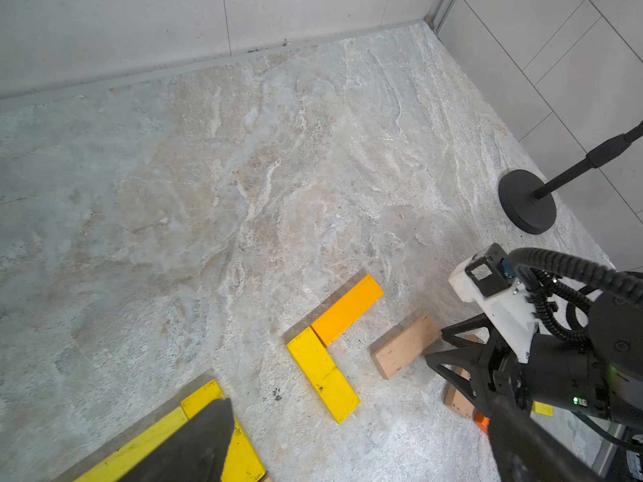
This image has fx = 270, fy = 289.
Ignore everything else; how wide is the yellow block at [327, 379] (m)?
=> It measures about 0.028 m.
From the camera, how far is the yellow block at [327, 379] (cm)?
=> 26.9 cm or so.
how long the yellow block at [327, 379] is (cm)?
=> About 8.8 cm.
